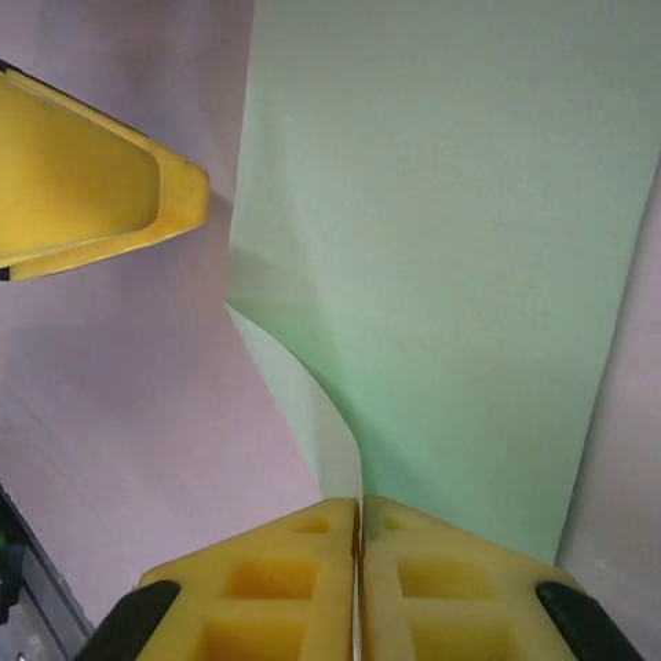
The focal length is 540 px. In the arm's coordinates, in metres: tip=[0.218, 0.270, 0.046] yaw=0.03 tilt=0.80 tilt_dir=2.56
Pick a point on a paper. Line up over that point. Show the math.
Paper: pixel (449, 161)
Spot straight below the gripper: (457, 476)
Error right in the image ≈ -0.002 m
Error up in the image ≈ 0.069 m
Image right, in the arm's axes = (cos(yaw), sin(yaw)) = (cos(0.03), sin(0.03)) = (1.000, 0.030)
Image up, in the arm's axes = (-sin(yaw), cos(yaw)) = (-0.030, 1.000)
Move = error right · image right + error up · image up = -0.002 · (1.000, 0.030) + 0.069 · (-0.030, 1.000) = (-0.004, 0.069) m
Goal = tip + move = (0.218, 0.270) + (-0.004, 0.069) = (0.214, 0.339) m
Distance to move = √((-0.004)² + 0.069²) = 0.069 m
Already lined up (within 0.02 m)? 0.069 ≥ 0.02, so no
